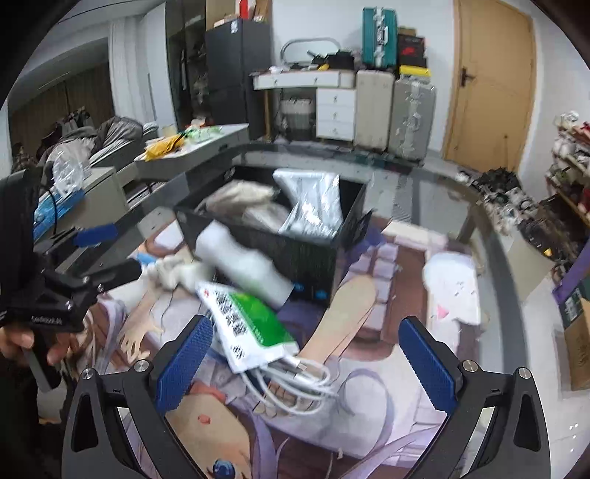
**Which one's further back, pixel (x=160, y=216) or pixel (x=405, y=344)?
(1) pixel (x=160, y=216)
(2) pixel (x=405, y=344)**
1

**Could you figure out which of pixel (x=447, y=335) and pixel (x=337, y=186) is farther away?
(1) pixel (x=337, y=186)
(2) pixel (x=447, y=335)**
1

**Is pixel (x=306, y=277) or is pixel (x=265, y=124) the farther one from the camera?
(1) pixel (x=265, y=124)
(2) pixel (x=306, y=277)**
1

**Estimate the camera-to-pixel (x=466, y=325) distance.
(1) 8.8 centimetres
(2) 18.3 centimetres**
2

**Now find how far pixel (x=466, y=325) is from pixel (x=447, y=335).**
2.9 centimetres

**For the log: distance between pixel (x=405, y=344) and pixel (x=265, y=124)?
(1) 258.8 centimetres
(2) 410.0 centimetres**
1

